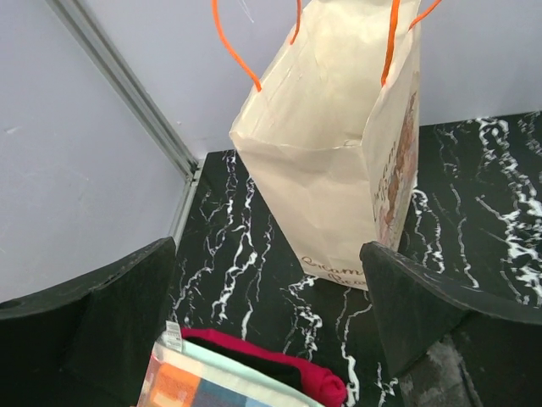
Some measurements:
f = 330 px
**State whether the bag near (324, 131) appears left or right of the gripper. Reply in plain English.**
Aligning the TCP with the bag requires a shift to the right.

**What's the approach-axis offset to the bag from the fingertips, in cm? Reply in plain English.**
Measured along the approach axis, the fingertips are short of the bag by 29.6 centimetres.

